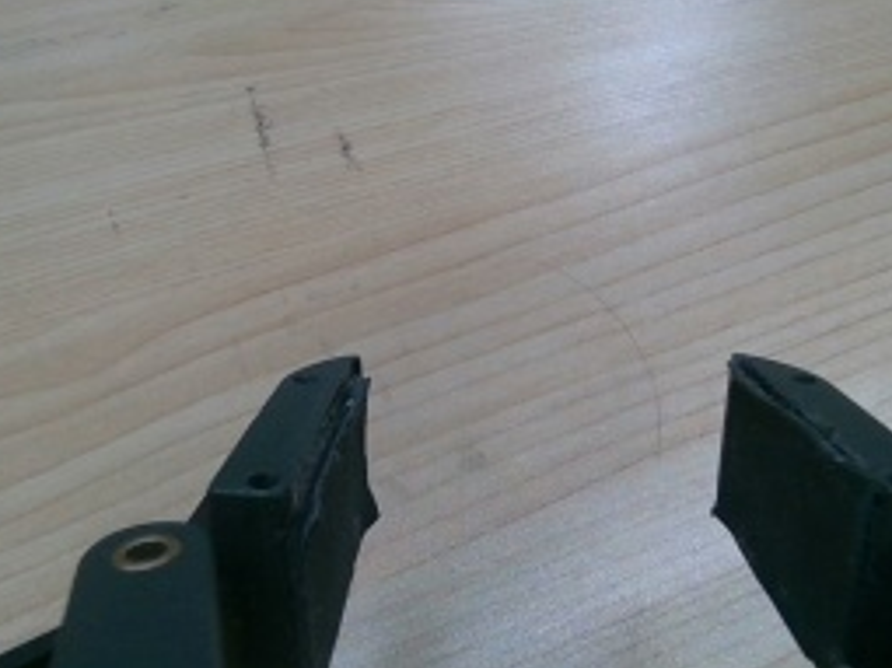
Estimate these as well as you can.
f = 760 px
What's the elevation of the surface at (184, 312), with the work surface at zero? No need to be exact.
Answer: 0 millimeters
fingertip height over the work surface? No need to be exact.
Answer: 40 millimeters
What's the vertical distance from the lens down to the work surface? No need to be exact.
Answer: 139 millimeters
